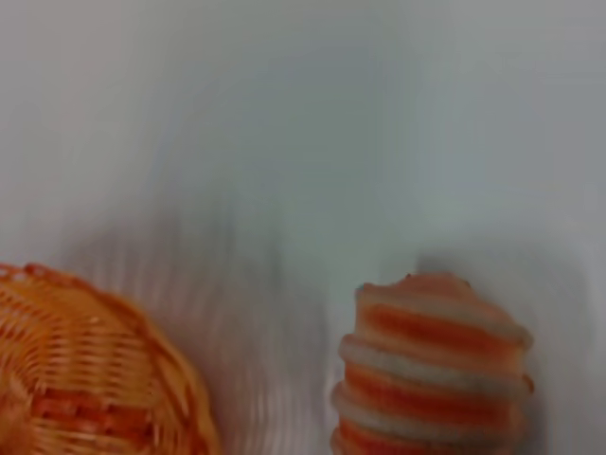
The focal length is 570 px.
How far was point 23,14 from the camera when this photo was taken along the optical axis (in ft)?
1.15

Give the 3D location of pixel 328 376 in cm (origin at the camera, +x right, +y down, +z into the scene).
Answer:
(0.8, 6.1, 23.5)

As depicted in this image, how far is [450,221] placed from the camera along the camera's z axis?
0.21 meters

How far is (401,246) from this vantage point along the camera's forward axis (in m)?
0.22

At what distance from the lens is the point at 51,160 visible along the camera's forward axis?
0.33 meters

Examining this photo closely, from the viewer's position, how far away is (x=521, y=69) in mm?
204

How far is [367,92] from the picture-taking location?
23.3 centimetres

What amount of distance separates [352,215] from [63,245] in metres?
0.18

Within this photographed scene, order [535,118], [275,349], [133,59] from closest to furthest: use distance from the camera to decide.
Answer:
1. [535,118]
2. [275,349]
3. [133,59]

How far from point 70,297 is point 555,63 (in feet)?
0.73

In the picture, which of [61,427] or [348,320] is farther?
[61,427]

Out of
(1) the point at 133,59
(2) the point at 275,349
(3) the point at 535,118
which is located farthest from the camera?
(1) the point at 133,59

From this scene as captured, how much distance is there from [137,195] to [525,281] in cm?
19.3

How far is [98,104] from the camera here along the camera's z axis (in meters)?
0.31

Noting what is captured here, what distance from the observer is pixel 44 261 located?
12.94 inches

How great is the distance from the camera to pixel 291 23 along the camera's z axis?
0.26 meters

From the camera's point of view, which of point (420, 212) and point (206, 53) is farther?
point (206, 53)

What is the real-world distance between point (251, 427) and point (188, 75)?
0.17m

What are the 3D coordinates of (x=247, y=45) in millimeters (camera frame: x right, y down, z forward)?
(-29, -85, 267)

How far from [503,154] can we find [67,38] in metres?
0.26

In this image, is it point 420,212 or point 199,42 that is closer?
point 420,212

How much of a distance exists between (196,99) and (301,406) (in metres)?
0.15

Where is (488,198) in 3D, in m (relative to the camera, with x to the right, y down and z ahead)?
(0.064, -0.011, 0.207)
